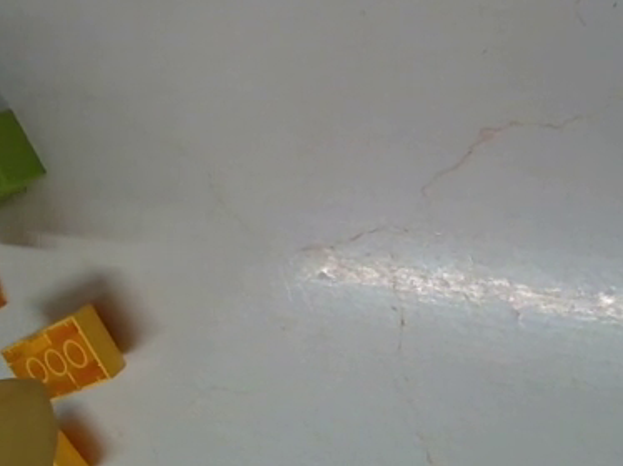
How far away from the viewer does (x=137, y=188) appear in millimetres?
267

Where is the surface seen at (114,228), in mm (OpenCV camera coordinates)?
(-82, -2, 283)

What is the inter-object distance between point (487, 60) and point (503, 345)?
0.093m

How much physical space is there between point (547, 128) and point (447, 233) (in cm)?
4.7

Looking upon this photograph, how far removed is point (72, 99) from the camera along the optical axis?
0.873 feet

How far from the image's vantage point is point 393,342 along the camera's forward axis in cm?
23.4

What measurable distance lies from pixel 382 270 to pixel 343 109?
5.7 centimetres

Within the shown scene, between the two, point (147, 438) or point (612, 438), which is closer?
point (612, 438)

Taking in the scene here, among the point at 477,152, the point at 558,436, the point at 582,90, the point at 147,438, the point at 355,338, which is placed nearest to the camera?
the point at 582,90

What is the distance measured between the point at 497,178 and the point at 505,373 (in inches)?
2.68

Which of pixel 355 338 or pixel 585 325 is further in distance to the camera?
pixel 355 338

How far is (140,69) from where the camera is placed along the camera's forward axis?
0.797 feet

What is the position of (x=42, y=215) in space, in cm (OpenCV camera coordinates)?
(-11.9, -0.8, 30.3)

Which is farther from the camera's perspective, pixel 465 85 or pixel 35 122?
pixel 35 122

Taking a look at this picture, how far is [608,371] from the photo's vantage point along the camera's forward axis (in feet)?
0.649

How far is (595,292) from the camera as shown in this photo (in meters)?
0.190

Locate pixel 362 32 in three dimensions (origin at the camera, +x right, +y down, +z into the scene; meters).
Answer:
(0.015, -0.061, 0.195)

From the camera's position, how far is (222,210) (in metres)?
0.250

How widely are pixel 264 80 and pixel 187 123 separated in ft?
0.129

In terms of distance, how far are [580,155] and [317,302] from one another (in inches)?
4.33

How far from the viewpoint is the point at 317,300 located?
244 mm

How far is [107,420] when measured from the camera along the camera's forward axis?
0.340 m

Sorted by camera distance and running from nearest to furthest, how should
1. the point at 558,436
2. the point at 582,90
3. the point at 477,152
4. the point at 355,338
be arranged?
the point at 582,90, the point at 477,152, the point at 558,436, the point at 355,338
